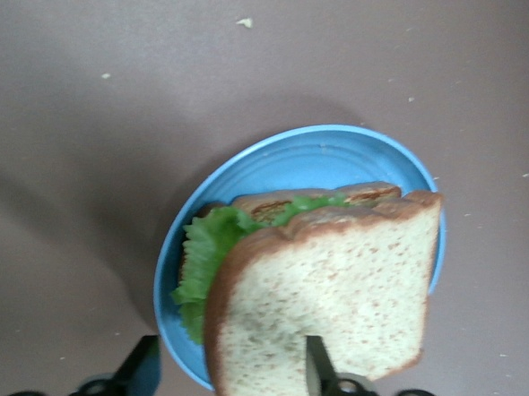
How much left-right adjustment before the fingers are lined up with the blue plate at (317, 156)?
right: 4.9 cm

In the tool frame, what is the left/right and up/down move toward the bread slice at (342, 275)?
right: 5.3 cm, then up: 3.5 cm

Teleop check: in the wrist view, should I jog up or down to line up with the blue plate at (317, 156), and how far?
up: 9.6 cm

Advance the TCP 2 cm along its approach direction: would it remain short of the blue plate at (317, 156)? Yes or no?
yes

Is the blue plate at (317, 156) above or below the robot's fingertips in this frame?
above

